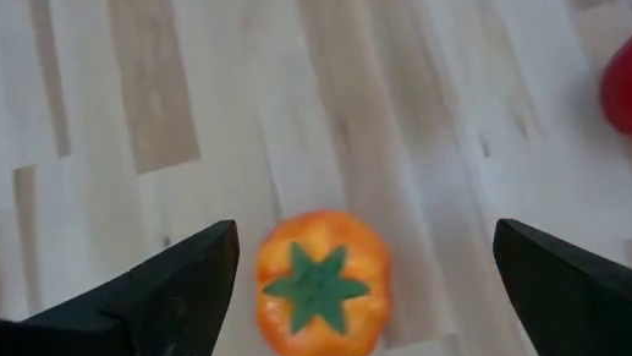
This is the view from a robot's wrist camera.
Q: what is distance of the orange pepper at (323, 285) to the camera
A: 189 mm
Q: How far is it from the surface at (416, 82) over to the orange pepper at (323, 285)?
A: 147 mm
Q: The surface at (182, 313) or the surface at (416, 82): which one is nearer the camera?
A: The surface at (182, 313)
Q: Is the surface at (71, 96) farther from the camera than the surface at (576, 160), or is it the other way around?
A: The surface at (71, 96)
